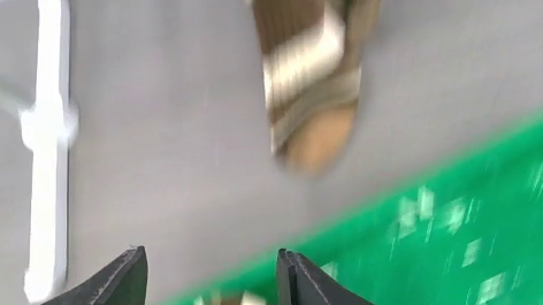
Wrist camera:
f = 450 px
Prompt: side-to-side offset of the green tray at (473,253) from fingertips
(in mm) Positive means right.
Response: 174

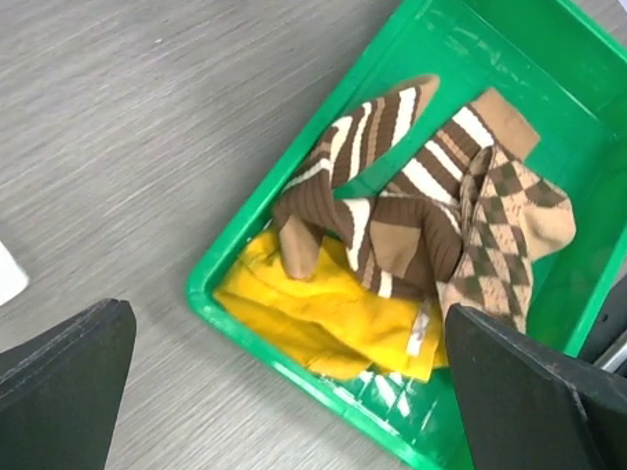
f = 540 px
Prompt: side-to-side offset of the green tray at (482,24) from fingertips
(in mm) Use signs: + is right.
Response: 166

